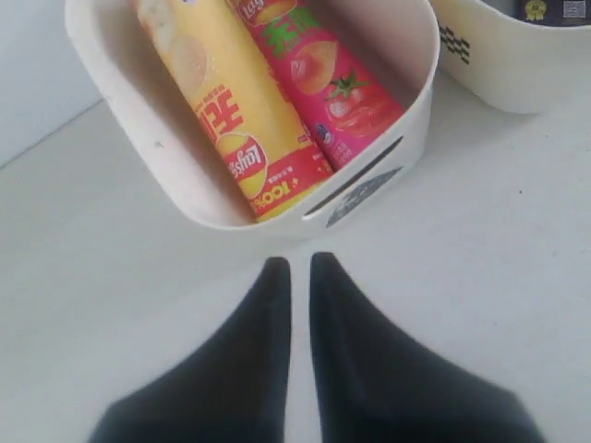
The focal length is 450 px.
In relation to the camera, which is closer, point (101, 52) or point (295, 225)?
point (295, 225)

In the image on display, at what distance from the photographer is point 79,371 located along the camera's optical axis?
43.8 cm

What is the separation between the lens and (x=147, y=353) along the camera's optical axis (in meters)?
0.420

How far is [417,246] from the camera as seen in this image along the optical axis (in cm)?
36.7

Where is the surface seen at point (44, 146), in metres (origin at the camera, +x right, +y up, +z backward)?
(-0.283, 0.062, -0.522)

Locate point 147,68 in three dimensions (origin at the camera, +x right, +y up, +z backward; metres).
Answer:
(-0.121, 0.109, -0.376)

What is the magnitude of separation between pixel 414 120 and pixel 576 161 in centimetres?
16.6

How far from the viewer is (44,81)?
17.26 inches

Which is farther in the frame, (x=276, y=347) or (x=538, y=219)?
(x=538, y=219)

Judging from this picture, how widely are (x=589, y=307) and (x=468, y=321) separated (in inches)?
3.17

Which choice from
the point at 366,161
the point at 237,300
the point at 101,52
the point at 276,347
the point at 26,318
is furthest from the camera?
the point at 26,318

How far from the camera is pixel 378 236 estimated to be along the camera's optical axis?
37.9 centimetres

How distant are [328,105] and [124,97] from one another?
0.482ft

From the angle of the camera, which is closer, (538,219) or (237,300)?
(538,219)

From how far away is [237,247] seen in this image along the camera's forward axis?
0.417 metres

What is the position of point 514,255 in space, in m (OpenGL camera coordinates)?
(0.165, -0.041, -0.344)

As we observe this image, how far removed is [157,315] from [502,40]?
35.6 centimetres

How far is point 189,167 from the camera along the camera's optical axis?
0.339m

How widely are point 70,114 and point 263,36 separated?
257 millimetres

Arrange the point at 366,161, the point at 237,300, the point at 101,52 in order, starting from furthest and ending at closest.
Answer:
the point at 237,300, the point at 101,52, the point at 366,161

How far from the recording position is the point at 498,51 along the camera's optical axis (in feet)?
0.880

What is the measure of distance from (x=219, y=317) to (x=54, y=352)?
181 mm

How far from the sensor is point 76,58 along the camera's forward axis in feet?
1.408
